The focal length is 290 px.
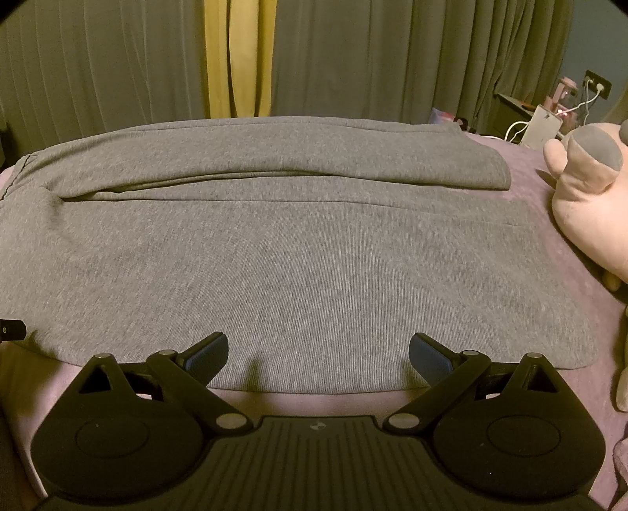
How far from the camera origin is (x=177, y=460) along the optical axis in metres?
0.044

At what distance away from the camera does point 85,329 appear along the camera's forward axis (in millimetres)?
168

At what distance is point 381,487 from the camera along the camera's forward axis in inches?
1.62

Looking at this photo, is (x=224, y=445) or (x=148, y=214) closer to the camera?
(x=224, y=445)

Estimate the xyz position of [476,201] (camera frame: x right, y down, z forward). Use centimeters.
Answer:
(19.2, -8.3, 31.8)

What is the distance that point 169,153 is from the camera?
264 mm

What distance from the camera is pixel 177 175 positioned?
256 millimetres

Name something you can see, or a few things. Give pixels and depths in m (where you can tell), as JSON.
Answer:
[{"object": "legs", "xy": [298, 267]}, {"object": "cuff", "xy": [491, 169], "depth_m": 0.328}, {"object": "pink plush toy", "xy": [589, 197]}]

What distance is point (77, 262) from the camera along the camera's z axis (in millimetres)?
185

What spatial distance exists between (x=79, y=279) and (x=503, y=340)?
353 millimetres

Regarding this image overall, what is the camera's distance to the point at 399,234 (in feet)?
0.845

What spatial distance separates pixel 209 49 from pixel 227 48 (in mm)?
73

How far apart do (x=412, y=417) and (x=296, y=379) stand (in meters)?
0.124

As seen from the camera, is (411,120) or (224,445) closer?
(224,445)

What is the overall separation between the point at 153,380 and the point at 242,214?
19.5 centimetres

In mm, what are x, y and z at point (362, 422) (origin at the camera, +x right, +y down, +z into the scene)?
(9, 34, 58)

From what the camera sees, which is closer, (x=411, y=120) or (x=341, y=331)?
(x=341, y=331)

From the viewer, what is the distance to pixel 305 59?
86.0 cm
